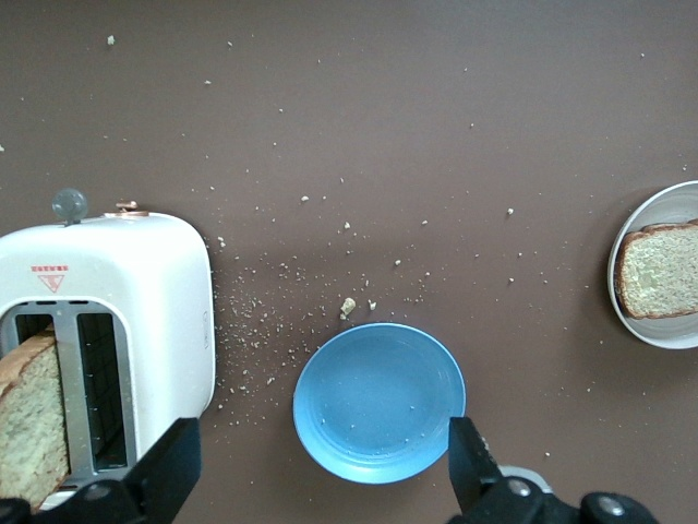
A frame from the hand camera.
the point at (479, 379) z-depth (millimeters) = 511
which farther the point at (32, 332) or the point at (453, 152) = point at (453, 152)
nearest to cam (the point at (283, 366)|the white toaster at (109, 294)) = white toaster at (109, 294)
the blue plate camera distance (millimeters) = 497
